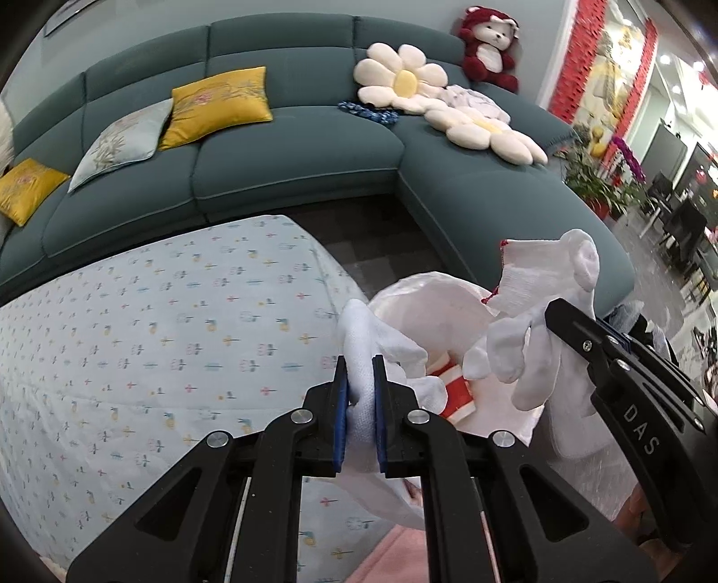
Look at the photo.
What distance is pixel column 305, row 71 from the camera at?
From where the picture was taken, pixel column 305, row 71 is about 94 centimetres away.
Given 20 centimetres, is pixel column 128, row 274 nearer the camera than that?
nope
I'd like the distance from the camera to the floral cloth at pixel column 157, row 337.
Looking through the camera, the floral cloth at pixel column 157, row 337 is about 29 centimetres away.
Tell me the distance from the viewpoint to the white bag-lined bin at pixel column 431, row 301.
The white bag-lined bin at pixel column 431, row 301 appears at a camera distance of 39 centimetres.
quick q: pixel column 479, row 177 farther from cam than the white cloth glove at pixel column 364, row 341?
yep
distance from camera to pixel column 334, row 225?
The distance from the camera to pixel column 334, row 225 is 111 centimetres.
